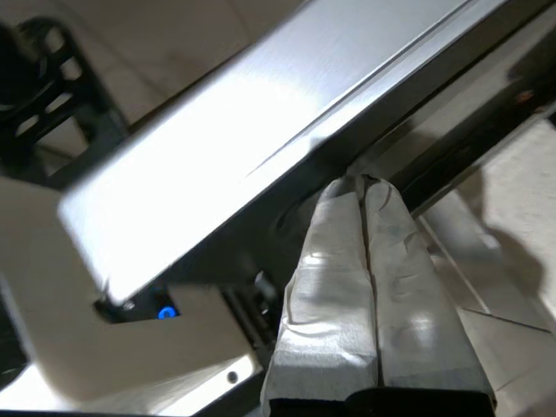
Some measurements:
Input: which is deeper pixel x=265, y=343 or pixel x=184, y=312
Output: Pixel x=265, y=343.
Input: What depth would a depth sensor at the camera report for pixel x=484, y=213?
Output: 33.0 centimetres.
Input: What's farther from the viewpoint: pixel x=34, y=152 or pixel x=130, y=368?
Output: Pixel x=34, y=152.
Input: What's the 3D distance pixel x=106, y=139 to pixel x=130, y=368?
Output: 28.7 centimetres.
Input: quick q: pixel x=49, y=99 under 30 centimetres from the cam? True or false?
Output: False.
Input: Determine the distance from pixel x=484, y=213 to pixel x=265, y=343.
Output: 23.7 centimetres.
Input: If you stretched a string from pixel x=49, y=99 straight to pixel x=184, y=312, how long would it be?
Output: 29.6 centimetres.
